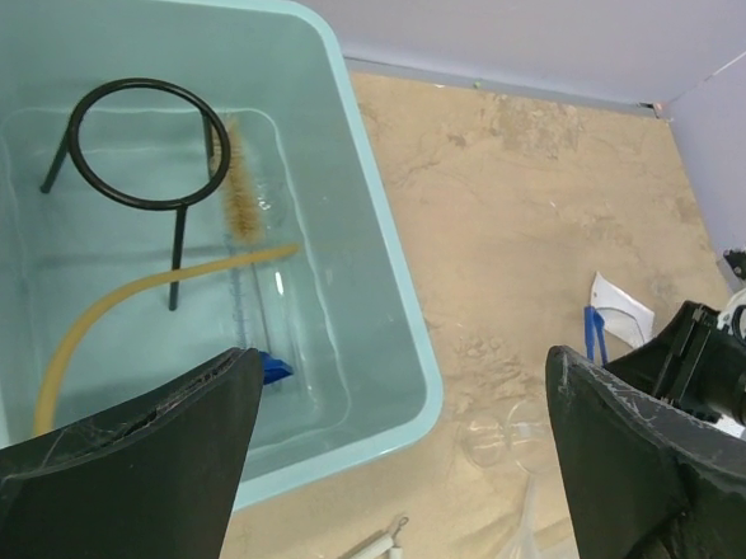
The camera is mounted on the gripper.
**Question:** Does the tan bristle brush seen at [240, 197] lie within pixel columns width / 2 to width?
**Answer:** no

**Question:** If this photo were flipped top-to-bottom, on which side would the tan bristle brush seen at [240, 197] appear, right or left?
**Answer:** left

